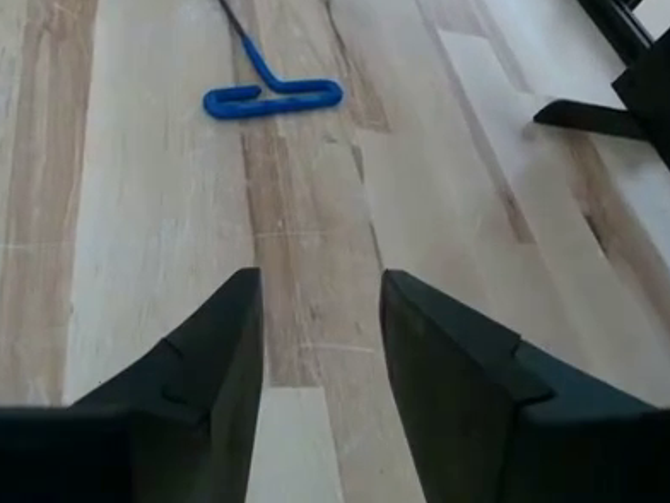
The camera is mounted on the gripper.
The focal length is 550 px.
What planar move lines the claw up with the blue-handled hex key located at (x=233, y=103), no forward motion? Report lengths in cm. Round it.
Left by 3 cm, up by 0 cm
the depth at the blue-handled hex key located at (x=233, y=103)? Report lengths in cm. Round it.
27 cm
